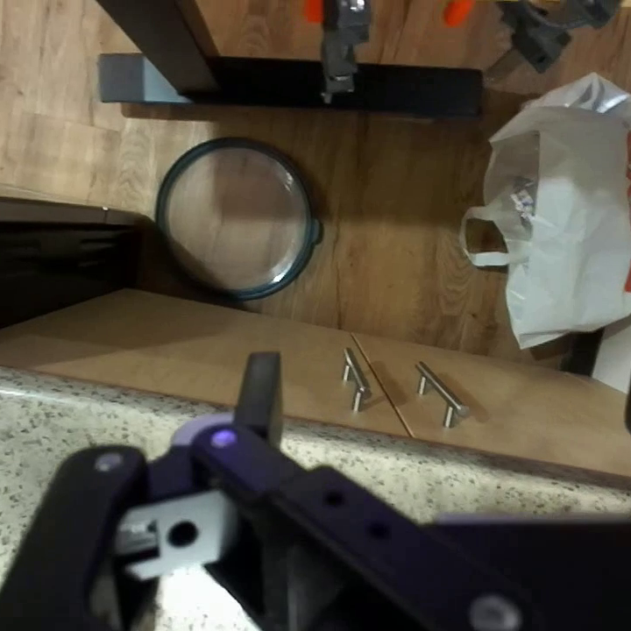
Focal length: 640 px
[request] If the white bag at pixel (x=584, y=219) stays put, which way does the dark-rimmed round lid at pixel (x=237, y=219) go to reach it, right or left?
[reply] Right
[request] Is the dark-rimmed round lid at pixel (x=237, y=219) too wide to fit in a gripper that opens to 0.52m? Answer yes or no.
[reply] No
